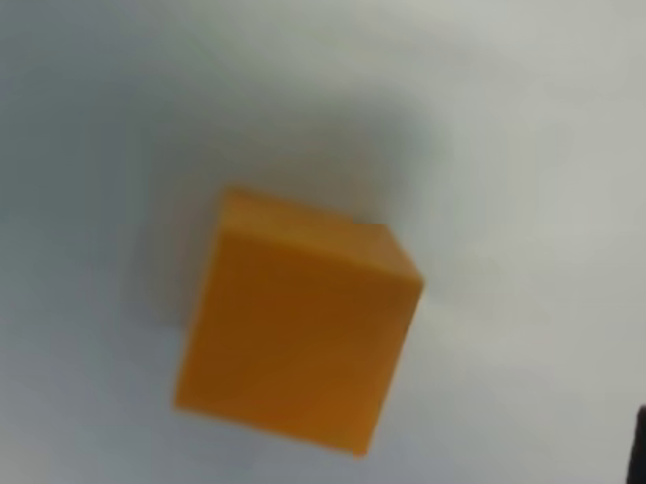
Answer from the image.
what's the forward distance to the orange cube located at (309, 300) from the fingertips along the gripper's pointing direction 6.1 cm
